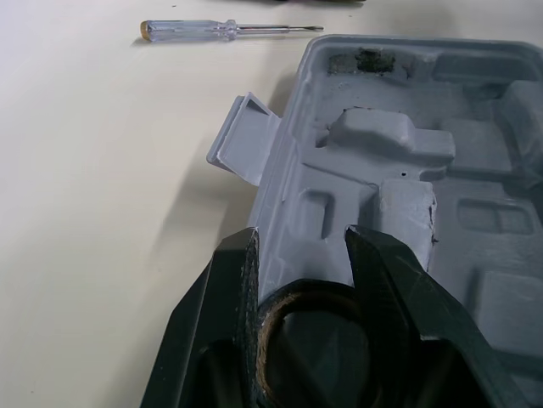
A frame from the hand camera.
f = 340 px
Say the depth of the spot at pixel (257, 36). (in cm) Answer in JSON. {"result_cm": 23.6}
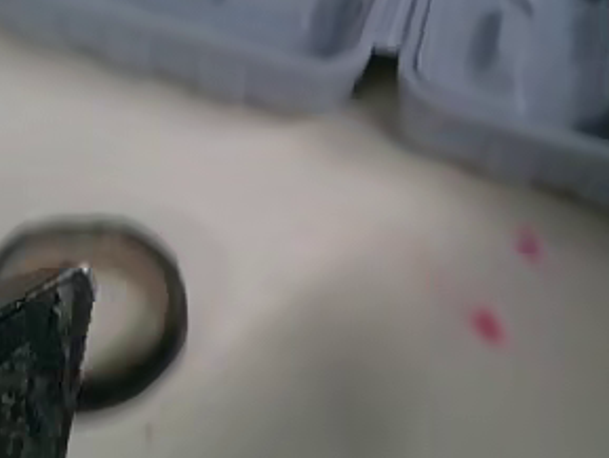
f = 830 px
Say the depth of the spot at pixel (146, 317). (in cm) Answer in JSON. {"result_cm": 16.6}
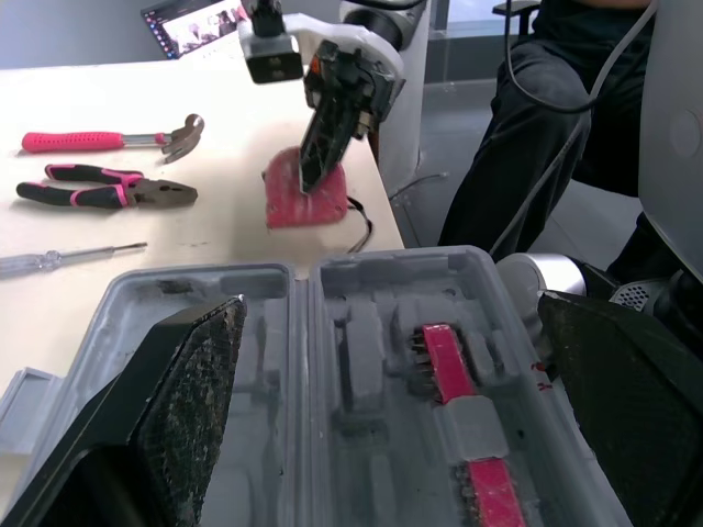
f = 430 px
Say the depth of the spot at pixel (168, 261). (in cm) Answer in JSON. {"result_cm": 31.1}
